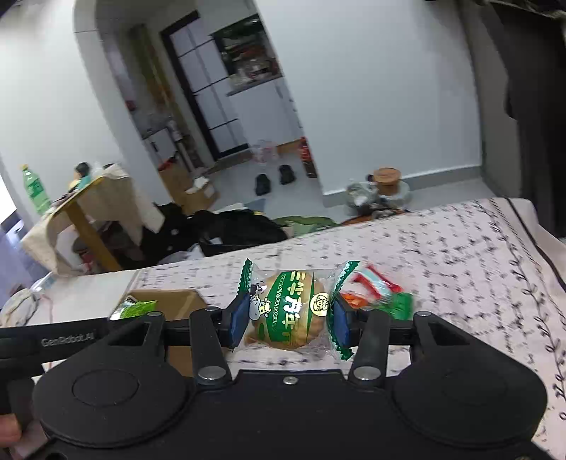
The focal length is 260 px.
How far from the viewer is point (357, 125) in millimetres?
1168

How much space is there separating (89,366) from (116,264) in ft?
3.991

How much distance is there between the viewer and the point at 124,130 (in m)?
1.430

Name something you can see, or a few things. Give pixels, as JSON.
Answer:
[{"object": "green packet", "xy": [136, 308]}, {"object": "box", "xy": [177, 301]}]

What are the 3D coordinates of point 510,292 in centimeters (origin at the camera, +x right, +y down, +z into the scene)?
(24.3, 6.6, 21.0)

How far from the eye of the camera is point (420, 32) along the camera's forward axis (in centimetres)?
81.9

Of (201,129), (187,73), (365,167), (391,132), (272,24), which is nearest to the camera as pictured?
(272,24)

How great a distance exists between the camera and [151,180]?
5.478 feet

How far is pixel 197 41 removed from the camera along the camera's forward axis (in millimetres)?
2320

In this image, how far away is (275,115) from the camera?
2334 mm

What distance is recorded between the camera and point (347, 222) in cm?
126.0

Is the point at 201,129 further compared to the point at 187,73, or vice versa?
the point at 201,129

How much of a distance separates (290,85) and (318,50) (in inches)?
8.47

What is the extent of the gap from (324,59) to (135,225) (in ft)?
4.028

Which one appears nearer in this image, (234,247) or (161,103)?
(234,247)

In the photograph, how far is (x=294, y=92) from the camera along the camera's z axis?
111.5 cm

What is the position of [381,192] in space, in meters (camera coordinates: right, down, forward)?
(0.429, -0.193, 1.195)

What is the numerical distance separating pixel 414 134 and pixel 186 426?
136.8cm
